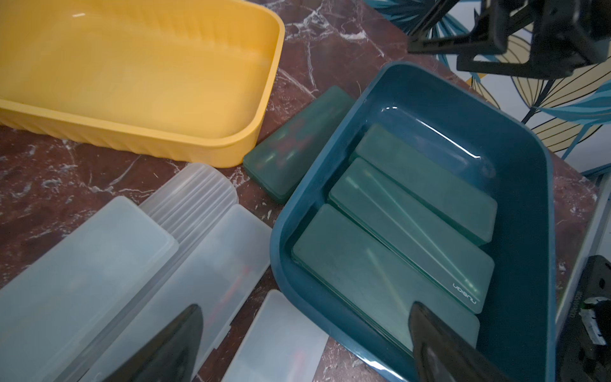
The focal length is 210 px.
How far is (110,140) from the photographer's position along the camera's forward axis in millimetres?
227

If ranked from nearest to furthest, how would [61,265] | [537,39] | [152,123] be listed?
1. [537,39]
2. [61,265]
3. [152,123]

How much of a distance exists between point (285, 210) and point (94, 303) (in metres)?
0.164

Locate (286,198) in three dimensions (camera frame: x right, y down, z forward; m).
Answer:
(-0.022, 0.010, 0.260)

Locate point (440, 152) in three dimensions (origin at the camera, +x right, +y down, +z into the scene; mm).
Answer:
(221, -57, 348)

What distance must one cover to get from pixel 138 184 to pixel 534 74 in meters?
0.413

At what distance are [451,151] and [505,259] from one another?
16.8cm

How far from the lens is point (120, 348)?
0.172 metres

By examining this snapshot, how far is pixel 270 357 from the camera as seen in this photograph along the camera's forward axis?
0.187 meters

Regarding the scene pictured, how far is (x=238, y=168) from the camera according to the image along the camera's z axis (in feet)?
0.932

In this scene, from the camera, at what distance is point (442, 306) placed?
21.8 cm

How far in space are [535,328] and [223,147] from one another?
33.2 centimetres

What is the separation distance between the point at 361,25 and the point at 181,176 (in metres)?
0.489

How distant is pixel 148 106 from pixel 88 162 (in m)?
0.097

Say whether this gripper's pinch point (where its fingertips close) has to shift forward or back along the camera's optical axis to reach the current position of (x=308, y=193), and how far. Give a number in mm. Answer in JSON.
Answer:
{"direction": "forward", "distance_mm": 123}

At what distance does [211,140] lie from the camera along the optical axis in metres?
0.210

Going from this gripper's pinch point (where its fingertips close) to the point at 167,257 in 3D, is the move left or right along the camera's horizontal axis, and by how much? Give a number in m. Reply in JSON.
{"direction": "left", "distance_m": 0.125}

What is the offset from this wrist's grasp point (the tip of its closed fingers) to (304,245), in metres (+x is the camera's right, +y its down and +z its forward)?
(0.000, 0.003, 0.126)

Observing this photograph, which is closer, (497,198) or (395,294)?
(395,294)

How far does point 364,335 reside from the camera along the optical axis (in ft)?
0.674

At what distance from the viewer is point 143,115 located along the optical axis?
28.6 cm

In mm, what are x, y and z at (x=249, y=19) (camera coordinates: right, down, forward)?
(-85, -244, 327)

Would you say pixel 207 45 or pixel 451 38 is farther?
pixel 207 45

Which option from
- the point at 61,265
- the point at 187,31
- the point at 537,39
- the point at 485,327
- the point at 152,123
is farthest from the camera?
the point at 187,31

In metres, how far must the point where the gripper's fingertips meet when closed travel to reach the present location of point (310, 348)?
0.129

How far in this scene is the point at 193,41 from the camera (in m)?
0.355

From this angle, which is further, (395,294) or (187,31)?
(187,31)
